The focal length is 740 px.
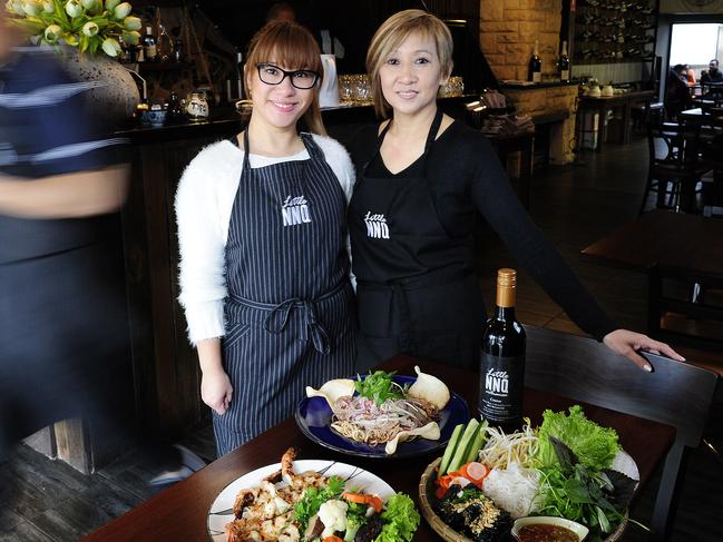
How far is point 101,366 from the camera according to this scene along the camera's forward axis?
2332 millimetres

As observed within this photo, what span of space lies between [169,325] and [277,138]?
1.46 meters

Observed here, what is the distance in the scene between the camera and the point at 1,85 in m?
1.82

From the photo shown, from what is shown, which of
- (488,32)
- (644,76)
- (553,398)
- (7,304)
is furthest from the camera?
(644,76)

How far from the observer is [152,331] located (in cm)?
311

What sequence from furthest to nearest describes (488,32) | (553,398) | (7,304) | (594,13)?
(594,13), (488,32), (7,304), (553,398)

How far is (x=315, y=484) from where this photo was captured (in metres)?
1.24

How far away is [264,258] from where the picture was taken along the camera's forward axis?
1.94 meters

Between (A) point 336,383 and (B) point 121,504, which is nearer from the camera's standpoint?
(A) point 336,383

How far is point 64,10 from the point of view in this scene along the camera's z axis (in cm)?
271

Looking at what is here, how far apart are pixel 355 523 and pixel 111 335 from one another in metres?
1.57

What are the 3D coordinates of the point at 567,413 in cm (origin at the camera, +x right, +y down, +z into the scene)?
(46, 32, 164)

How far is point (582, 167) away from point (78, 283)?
1002 centimetres

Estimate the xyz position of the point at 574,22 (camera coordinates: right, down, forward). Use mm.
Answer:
(3598, -4200, 12508)

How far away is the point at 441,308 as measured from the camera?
2041mm

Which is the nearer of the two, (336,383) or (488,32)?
(336,383)

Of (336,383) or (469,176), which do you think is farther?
(469,176)

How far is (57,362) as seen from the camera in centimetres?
217

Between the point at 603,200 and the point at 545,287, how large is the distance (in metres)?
7.25

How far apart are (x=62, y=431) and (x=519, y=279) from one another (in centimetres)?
373

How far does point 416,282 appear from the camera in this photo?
2.03 m

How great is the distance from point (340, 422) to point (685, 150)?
7.01m

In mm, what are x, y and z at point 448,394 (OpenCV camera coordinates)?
(186, 265, 1586)
